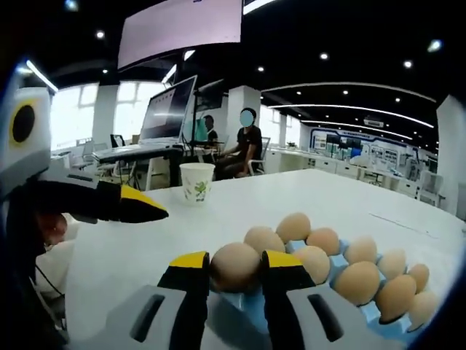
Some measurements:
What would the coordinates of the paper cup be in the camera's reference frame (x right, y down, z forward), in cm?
(-7.4, 0.2, 28.8)
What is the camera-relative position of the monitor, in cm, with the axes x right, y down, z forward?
(-25.6, -25.8, 48.8)
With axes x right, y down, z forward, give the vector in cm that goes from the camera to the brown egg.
(0.0, 6.1, 9.8)
